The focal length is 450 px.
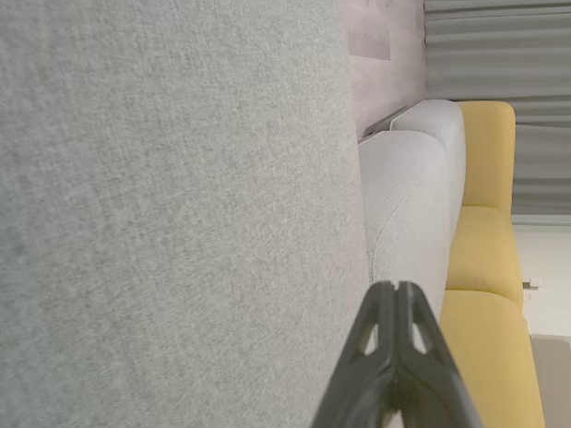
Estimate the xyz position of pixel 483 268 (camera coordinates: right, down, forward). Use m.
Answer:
(0.830, 0.227, 1.788)

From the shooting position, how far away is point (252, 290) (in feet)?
0.693

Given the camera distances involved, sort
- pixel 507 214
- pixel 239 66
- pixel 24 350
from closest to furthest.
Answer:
pixel 24 350 < pixel 239 66 < pixel 507 214

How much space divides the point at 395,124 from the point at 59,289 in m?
1.738

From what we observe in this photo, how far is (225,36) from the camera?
0.654 feet

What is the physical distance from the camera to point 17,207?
124 mm

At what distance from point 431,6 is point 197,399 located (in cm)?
368.8

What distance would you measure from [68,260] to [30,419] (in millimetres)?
41

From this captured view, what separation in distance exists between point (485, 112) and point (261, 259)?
2.719 metres

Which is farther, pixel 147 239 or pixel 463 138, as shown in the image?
pixel 463 138

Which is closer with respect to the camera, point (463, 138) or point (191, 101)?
point (191, 101)

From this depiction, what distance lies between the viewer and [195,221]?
17.9cm

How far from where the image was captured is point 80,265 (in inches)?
5.42

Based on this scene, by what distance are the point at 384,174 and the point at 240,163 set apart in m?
0.780

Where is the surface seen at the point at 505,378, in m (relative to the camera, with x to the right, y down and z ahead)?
(0.605, 0.459, 1.133)

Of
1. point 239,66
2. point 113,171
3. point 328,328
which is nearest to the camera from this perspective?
point 113,171

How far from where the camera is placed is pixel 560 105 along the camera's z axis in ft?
10.215

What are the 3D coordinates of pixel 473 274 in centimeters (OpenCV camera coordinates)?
(76.8, 24.4, 175.1)

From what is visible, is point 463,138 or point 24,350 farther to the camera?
point 463,138

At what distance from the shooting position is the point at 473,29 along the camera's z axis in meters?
3.235

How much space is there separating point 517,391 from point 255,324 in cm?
114.7

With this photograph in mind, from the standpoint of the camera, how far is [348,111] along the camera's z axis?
1.187 feet

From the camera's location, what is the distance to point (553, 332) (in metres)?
1.793
